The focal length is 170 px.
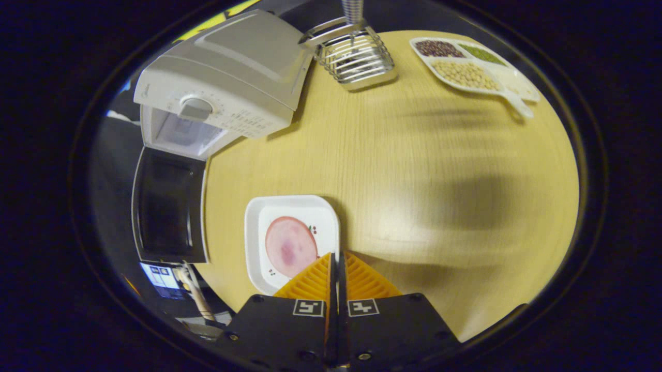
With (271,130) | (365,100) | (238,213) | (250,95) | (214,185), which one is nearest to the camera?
(250,95)

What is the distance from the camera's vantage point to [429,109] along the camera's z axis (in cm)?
11.7

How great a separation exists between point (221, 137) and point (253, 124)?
156 millimetres

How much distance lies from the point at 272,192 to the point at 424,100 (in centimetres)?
21.4

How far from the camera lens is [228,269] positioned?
272 mm

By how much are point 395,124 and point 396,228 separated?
4.11 inches

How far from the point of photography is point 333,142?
0.549 ft

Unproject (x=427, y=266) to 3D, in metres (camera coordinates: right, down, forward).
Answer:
(0.076, 0.069, 0.103)

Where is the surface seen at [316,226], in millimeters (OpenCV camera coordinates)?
(-15, 41, 158)

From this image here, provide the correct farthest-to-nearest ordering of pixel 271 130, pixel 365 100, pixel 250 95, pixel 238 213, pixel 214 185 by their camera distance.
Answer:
1. pixel 214 185
2. pixel 238 213
3. pixel 271 130
4. pixel 365 100
5. pixel 250 95

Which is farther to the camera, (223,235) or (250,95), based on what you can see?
(223,235)

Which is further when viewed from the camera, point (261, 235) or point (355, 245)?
point (261, 235)

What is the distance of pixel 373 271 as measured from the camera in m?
0.103

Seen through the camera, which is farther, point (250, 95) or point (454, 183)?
point (250, 95)

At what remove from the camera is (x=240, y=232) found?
9.60 inches

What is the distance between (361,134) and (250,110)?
0.397 feet

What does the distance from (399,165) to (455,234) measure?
0.079 m

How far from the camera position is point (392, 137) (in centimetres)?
13.4

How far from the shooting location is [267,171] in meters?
0.221

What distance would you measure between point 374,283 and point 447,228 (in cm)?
7.1

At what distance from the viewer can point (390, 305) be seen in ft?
0.187

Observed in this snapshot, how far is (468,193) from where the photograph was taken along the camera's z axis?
95 millimetres

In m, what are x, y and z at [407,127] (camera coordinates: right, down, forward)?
(0.067, -0.062, 0.128)
